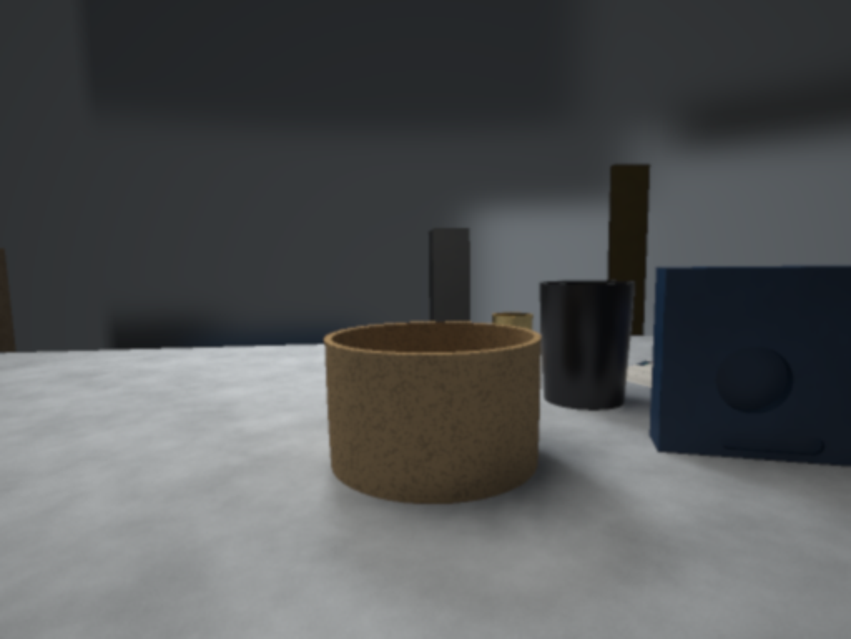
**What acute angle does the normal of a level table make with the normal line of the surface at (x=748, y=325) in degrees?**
90

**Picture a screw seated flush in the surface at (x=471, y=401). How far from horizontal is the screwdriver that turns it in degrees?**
0

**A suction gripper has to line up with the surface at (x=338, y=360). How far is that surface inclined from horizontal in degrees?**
90

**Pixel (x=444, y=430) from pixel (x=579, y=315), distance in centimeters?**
20.1

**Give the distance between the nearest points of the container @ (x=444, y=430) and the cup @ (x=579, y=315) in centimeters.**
8.1

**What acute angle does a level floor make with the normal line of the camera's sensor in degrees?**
7

